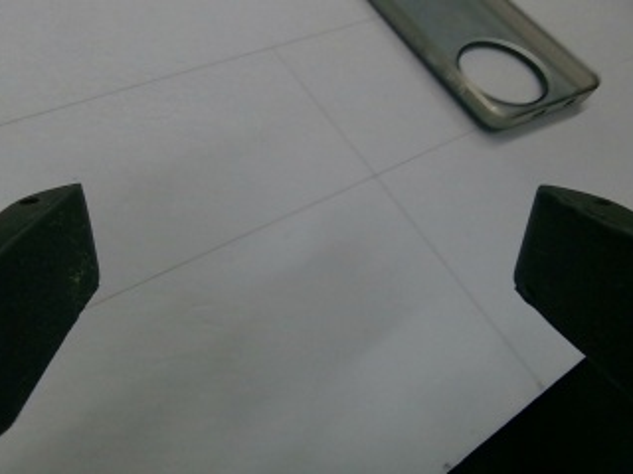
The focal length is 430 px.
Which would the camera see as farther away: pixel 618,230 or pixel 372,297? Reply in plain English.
That's pixel 372,297.

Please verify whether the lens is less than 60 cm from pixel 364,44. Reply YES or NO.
YES

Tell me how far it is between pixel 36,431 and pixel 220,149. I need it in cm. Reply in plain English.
About 12.6 cm, straight-line.

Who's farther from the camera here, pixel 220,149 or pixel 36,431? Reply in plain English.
Pixel 220,149 is deeper.

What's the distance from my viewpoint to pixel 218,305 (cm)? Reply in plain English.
Roughly 15.4 cm from the viewpoint.

